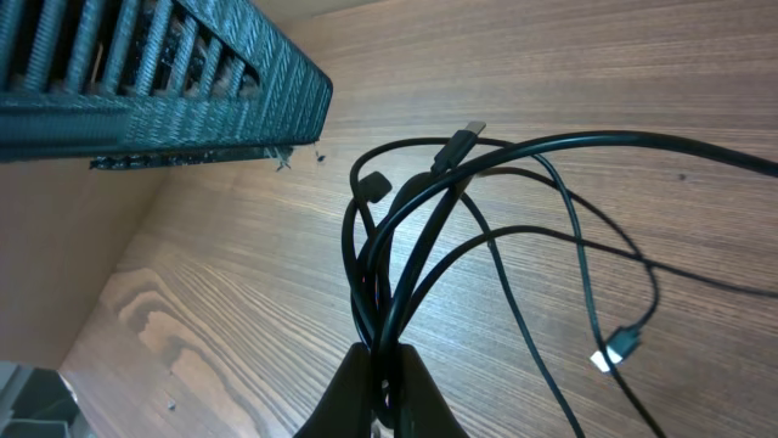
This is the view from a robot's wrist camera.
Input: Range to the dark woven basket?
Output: 0.068 m
